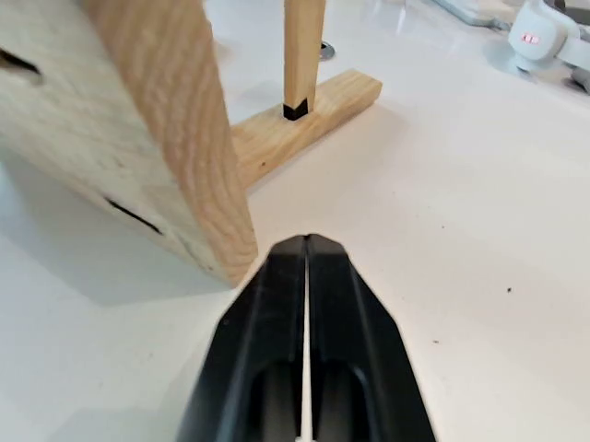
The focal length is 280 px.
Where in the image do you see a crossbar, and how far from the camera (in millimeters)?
(332,104), 224 millimeters

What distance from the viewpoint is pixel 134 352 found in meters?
0.125

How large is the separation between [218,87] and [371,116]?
206 mm

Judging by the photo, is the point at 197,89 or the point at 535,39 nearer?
the point at 197,89

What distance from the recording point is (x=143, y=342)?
0.128 metres

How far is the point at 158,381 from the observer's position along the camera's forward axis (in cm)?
11.9

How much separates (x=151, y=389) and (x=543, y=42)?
499mm

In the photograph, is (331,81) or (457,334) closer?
(457,334)

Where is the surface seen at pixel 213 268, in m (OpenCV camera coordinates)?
(-0.042, 0.017, 0.137)

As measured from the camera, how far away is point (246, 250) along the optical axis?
5.62 inches

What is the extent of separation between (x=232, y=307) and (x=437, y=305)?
0.402 ft

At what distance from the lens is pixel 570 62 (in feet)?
1.043

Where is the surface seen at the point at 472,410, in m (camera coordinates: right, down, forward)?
(0.074, 0.075, 0.119)

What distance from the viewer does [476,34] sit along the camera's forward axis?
0.437m

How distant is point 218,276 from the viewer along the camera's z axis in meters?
0.145

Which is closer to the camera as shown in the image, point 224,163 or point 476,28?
point 224,163

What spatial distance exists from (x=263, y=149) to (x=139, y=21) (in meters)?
0.125

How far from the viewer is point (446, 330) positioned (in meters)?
0.141
